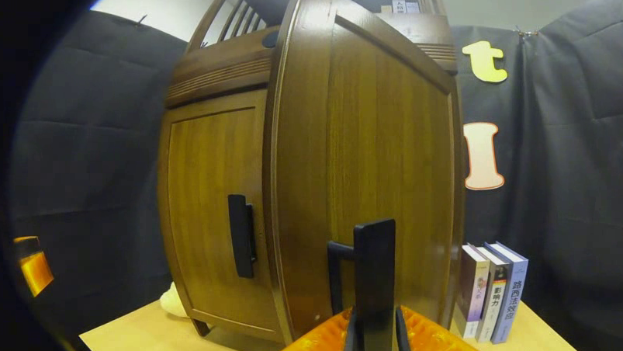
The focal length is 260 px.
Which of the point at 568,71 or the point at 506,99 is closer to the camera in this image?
the point at 568,71

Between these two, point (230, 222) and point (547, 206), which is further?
point (547, 206)

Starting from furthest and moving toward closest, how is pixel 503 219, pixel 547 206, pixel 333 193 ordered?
1. pixel 503 219
2. pixel 547 206
3. pixel 333 193

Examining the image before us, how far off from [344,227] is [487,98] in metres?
1.11

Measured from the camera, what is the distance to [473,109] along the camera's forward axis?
892 mm

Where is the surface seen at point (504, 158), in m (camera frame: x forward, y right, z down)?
(0.820, 0.801, -0.102)

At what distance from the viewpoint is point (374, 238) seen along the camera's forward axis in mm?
116

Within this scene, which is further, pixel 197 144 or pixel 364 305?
pixel 197 144

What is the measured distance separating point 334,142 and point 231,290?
40.3 cm

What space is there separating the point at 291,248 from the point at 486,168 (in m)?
1.04

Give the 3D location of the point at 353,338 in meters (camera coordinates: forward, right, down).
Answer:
(0.092, 0.014, 0.086)

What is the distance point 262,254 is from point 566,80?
3.680 feet

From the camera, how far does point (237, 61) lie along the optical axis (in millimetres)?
415

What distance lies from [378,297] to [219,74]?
0.48 m

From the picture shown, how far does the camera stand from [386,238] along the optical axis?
0.12m

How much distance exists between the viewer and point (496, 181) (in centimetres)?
83.5

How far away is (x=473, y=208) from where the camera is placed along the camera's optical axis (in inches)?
34.68

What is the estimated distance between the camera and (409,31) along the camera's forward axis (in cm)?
32.9

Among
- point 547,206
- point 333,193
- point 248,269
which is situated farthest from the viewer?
point 547,206

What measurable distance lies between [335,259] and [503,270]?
444mm

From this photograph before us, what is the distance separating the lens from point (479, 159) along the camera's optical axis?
87.4 cm

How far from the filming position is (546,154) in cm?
60.5

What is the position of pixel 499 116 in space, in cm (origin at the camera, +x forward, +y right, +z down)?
(83.4, 78.9, -32.1)
